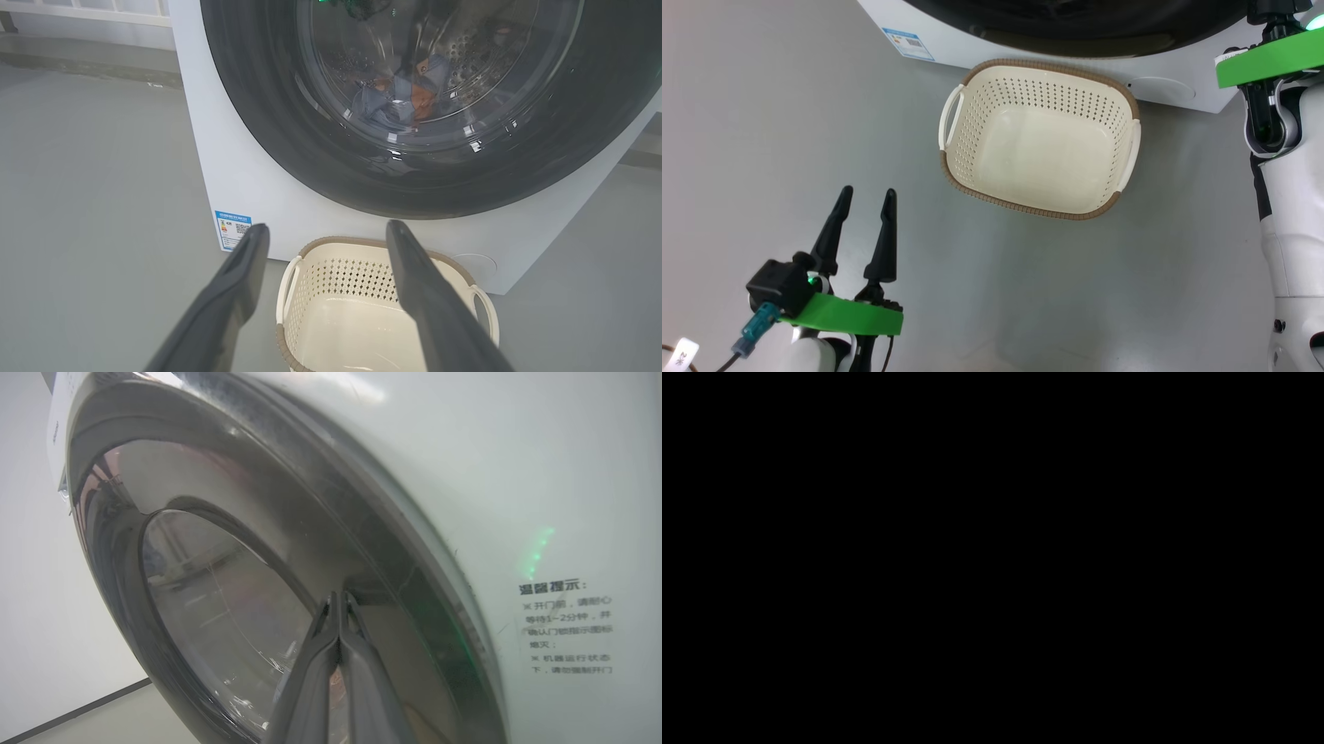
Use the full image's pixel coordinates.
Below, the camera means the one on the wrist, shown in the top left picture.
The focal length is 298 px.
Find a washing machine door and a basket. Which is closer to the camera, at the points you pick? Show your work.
Washing machine door: at (252, 88), depth ~ 34.6 cm
Basket: at (342, 269), depth ~ 52.7 cm
Comparison: 34.6 < 52.7
Closer: washing machine door
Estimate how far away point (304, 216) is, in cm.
49.8
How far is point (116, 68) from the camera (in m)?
1.101
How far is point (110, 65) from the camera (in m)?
1.093
